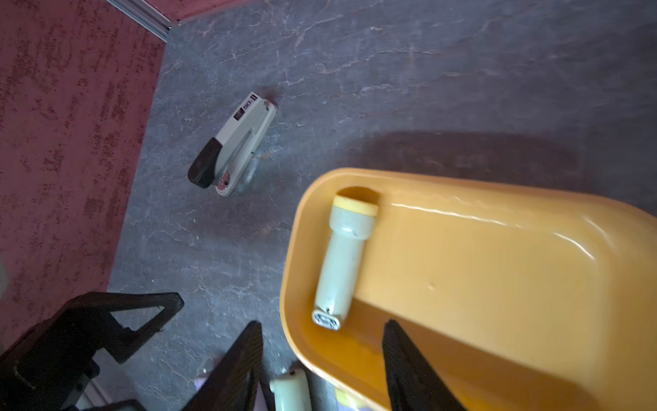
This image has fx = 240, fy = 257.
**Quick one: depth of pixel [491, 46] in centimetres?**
23.4

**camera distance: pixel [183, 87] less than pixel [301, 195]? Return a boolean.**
False

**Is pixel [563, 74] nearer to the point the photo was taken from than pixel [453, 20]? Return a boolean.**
True

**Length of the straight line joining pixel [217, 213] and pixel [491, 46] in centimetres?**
39.4

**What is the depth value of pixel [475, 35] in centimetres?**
24.2

